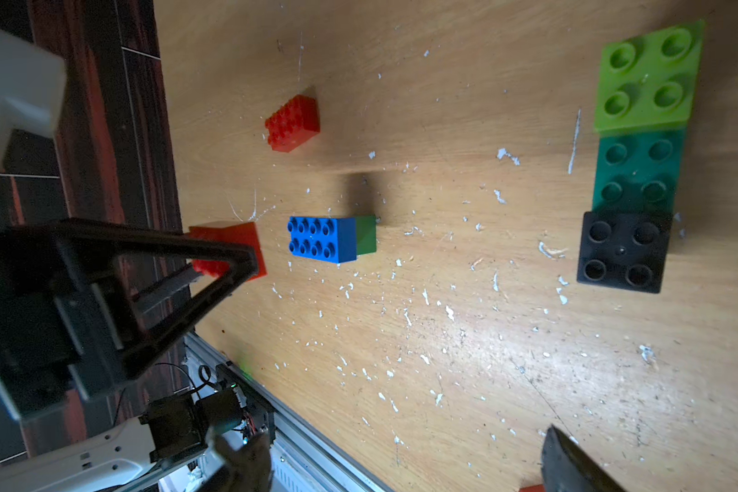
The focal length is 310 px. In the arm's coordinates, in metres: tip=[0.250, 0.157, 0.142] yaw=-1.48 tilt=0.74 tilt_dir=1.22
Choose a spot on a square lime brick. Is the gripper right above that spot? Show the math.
Square lime brick: pixel (648, 65)
Spot straight below the gripper: (535, 328)
Offset right in the picture ≈ 0.044 m
Offset up in the picture ≈ 0.120 m
Picture right, in the arm's axes = (cos(yaw), sin(yaw)) = (cos(-1.48), sin(-1.48)) = (0.091, -0.996)
Picture up, in the arm's axes = (-sin(yaw), cos(yaw)) = (0.996, 0.091)
Move = offset right · picture right + offset up · picture up = 0.044 · (0.091, -0.996) + 0.120 · (0.996, 0.091) = (0.124, -0.033) m
Goal = tip + move = (0.250, 0.157) + (0.124, -0.033) = (0.374, 0.124) m
Length of the move = √(0.124² + (-0.033)²) = 0.128 m
Lined up (within 0.02 m)? 0.128 ≥ 0.02, so no
